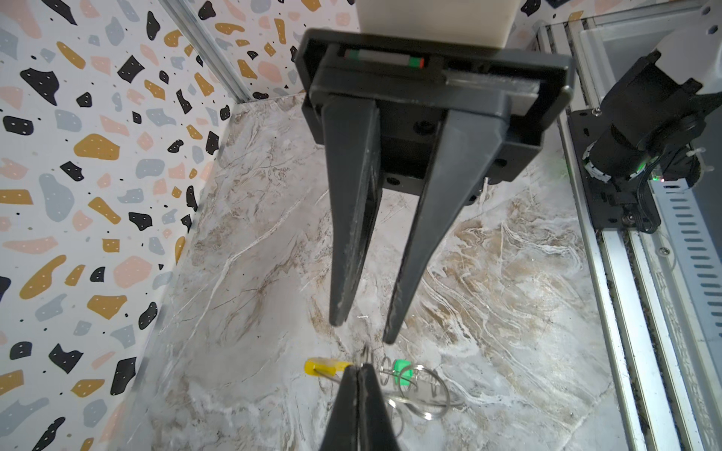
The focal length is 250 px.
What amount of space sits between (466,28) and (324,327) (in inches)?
15.12

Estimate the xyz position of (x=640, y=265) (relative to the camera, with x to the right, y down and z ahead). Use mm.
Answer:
(373, 32, 329)

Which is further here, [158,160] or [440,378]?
[158,160]

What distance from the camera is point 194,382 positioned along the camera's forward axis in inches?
16.79

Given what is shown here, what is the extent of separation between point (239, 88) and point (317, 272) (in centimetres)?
57.2

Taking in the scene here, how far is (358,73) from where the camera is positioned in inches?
3.70

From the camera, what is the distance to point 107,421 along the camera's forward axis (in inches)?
17.29

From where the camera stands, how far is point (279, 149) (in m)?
0.578

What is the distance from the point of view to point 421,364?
35.1 cm

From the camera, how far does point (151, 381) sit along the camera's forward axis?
1.472ft

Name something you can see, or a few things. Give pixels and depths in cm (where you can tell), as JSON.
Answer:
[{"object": "green tag", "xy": [402, 371], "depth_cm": 34.6}, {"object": "yellow sleeve", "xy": [324, 367]}]

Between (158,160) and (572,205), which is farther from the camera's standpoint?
(158,160)

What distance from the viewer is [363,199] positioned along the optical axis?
95mm

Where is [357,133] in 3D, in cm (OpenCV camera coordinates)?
(0.1, -3.5, 9.1)

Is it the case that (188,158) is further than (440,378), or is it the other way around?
(188,158)

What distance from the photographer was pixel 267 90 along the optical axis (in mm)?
715

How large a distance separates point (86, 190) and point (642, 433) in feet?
2.691

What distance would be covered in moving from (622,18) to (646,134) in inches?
15.10
